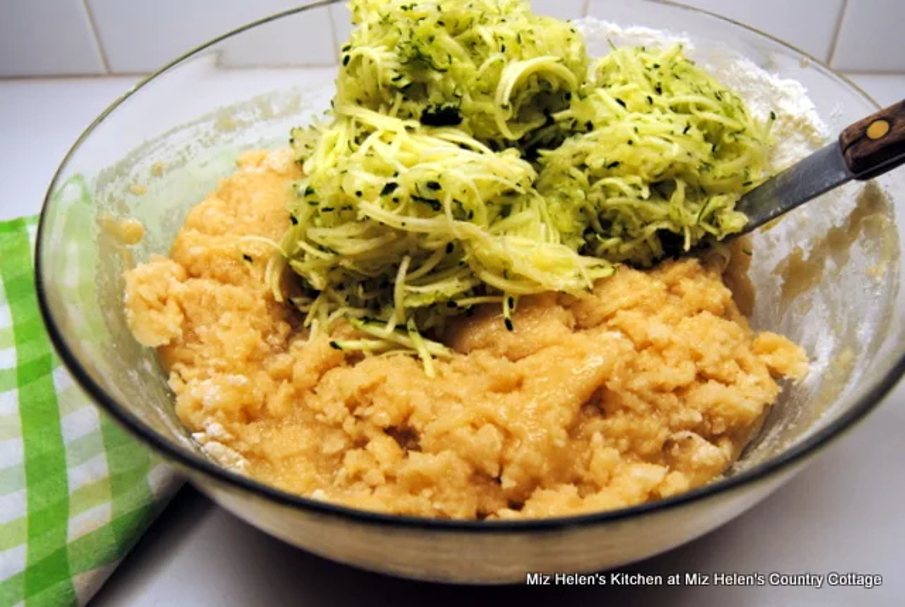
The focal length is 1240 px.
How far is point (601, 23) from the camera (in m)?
0.493
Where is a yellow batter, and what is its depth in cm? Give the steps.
Position in the image: (482, 406)
Edge pixels: (137, 338), (760, 418)
Apparent size = √((760 - 137)² + (418 - 338)²) = 628 px
Physical size ≈ 19.0 cm
Distance = focal length · physical size / apparent size = 1240 · 19.0 / 628 = 37.5 cm
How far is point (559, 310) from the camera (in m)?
0.387
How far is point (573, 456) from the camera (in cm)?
36.1
